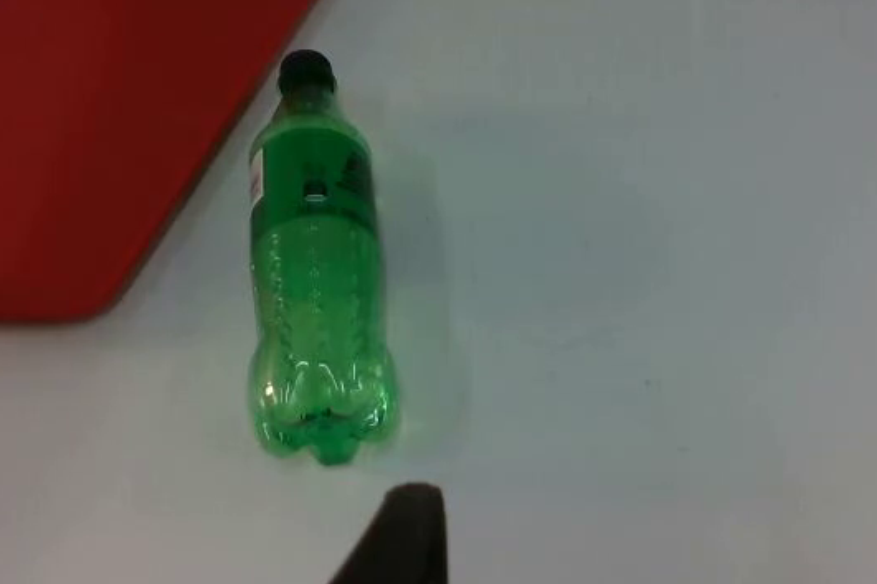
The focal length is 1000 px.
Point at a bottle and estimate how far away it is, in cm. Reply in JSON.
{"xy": [321, 367], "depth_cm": 42.1}
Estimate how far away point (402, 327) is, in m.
0.483
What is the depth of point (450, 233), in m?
0.522
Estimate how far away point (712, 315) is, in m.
0.482
